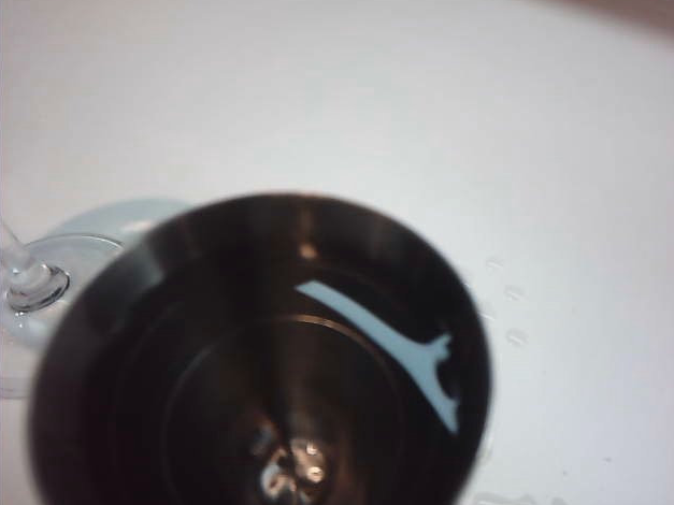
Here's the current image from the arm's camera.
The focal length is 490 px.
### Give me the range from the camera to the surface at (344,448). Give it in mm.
The camera is 162 mm from the surface at (344,448).

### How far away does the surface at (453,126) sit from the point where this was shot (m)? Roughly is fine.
Looks like 0.27 m.

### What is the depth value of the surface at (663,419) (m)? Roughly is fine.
Somewhere near 0.17 m.

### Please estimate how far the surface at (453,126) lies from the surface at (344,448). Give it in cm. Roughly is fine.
roughly 18 cm

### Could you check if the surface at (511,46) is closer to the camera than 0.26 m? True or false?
false

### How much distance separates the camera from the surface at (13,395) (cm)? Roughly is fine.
Maybe 17 cm.

